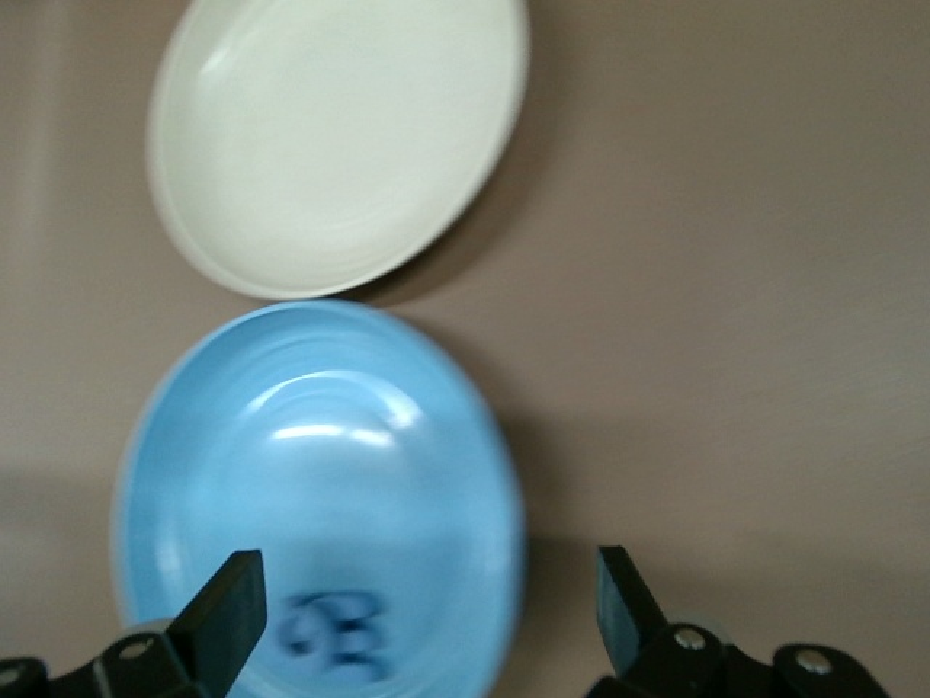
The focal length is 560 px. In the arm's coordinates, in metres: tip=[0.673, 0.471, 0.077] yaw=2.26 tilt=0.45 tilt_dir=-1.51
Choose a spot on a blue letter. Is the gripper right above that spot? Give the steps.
Blue letter: at (333, 628)
Going straight down, the gripper lands at: (501, 522)
Error right in the image ≈ -0.079 m
Error up in the image ≈ -0.049 m
Image right, in the arm's axes = (cos(yaw), sin(yaw)) = (cos(2.26), sin(2.26)) = (-0.636, 0.772)
Image up, in the arm's axes = (-sin(yaw), cos(yaw)) = (-0.772, -0.636)
Move = error right · image right + error up · image up = -0.079 · (-0.636, 0.772) + (-0.049) · (-0.772, -0.636) = (0.088, -0.030) m
Goal = tip + move = (0.673, 0.471) + (0.088, -0.030) = (0.761, 0.441) m
Length of the move = √(0.088² + (-0.030)²) = 0.093 m
Lined up (within 0.02 m)? 0.093 ≥ 0.02, so no
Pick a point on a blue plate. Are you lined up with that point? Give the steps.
Blue plate: at (436, 436)
Going straight down, the gripper lands at: (501, 522)
Error right in the image ≈ -0.031 m
Error up in the image ≈ 0.035 m
Image right, in the arm's axes = (cos(yaw), sin(yaw)) = (cos(2.26), sin(2.26)) = (-0.636, 0.772)
Image up, in the arm's axes = (-sin(yaw), cos(yaw)) = (-0.772, -0.636)
Move = error right · image right + error up · image up = -0.031 · (-0.636, 0.772) + 0.035 · (-0.772, -0.636) = (-0.007, -0.046) m
Goal = tip + move = (0.673, 0.471) + (-0.007, -0.046) = (0.666, 0.425) m
Length of the move = √((-0.007)² + (-0.046)²) = 0.047 m
Lined up (within 0.02 m)? 0.047 ≥ 0.02, so no
